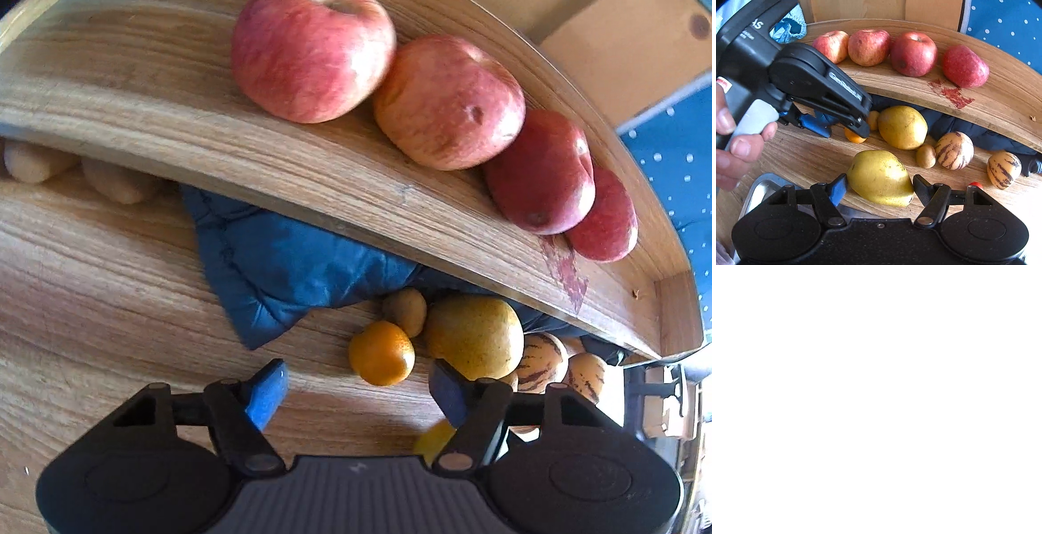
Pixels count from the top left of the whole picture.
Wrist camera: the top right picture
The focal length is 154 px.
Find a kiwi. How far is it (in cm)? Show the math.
Location: (926, 156)
Opposite edges: (924, 144), (926, 168)
Apparent size = √((926 − 924)² + (168 − 144)²) = 24 px
Real size ≈ 3.0 cm
Distance = focal length × real size ÷ apparent size = 154 × 3.0 ÷ 24 = 19.2 cm
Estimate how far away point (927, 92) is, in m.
0.180
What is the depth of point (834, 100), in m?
0.115
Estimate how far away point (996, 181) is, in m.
0.151
